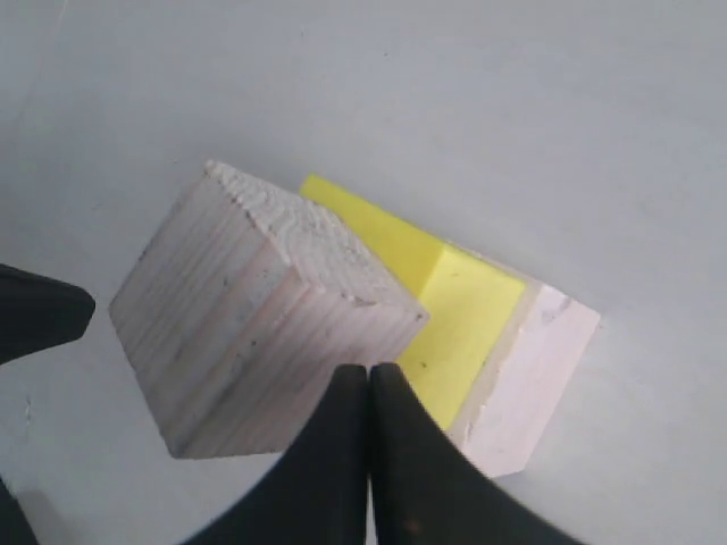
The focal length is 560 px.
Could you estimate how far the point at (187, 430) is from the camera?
Estimated at 4.6 inches.

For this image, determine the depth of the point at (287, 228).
That's 5.1 inches.

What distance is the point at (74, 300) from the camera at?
9.4 inches, roughly.

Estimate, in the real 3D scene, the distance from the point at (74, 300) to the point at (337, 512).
Approximately 8.2 inches.

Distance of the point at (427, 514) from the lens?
The point at (427, 514) sits about 2.6 inches away.

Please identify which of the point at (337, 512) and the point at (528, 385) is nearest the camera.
The nearer one is the point at (337, 512).

